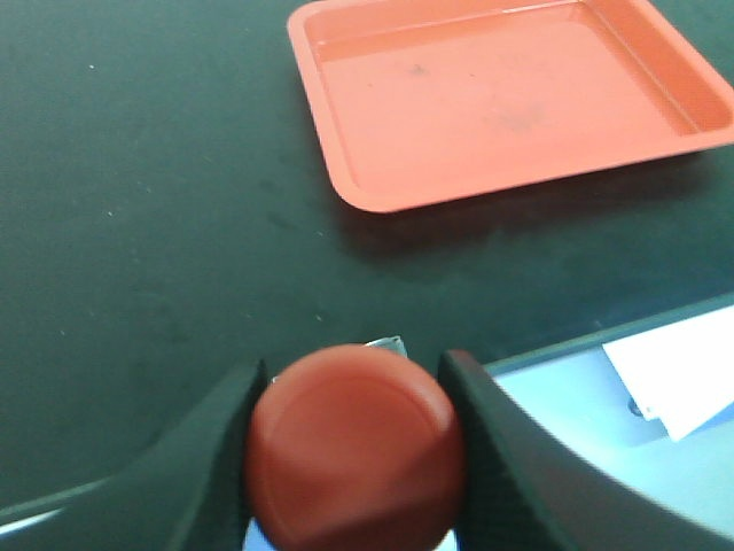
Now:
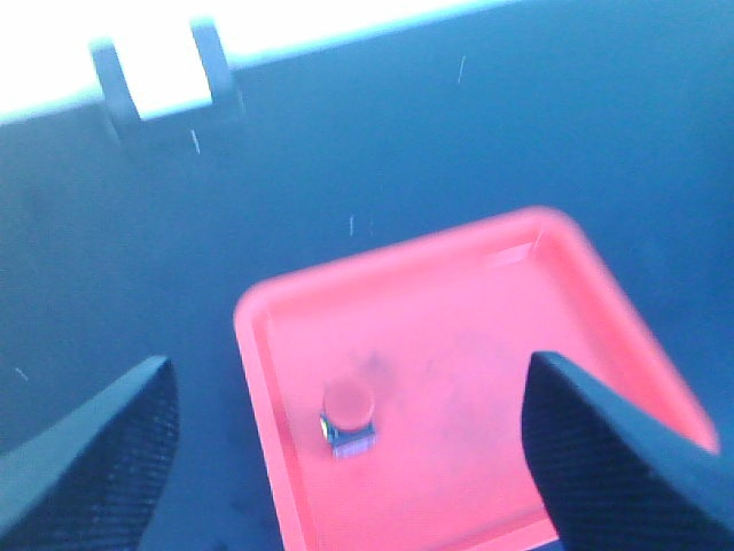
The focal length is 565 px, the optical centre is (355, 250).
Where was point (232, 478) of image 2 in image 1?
[281, 138]
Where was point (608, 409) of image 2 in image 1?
on the gripper
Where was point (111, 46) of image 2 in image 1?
out of view
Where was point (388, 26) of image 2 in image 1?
out of view
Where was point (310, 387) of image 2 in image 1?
[355, 83]
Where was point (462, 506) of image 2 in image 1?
[494, 167]
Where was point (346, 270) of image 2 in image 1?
out of view
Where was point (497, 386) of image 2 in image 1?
[536, 90]
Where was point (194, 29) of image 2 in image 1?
out of view
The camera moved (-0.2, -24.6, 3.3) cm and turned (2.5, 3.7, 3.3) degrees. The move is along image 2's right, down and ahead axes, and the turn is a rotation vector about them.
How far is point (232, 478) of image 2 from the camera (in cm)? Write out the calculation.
In image 1: (281, 138)
Lens distortion: small
Without the rotation = (281, 138) rotated by (-2.5, -3.7, -3.3) degrees = (239, 168)
Parallax in y = 168 - 478 = -310 px
Pixels from centre = 168 - 250 = -82 px
Depth = (focal length * move down - pixels from centre * move ahead) / parallax = (565 * (-24.6) - (-82) * 3.3) / (-310) = (-13899 - (-270.6)) / (-310) = -13628.4 / (-310) = 44.0 cm
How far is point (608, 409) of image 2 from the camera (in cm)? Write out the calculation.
In image 1: it moves with the camera, so can't triangulate
Estimated depth ≈ 9.3 cm
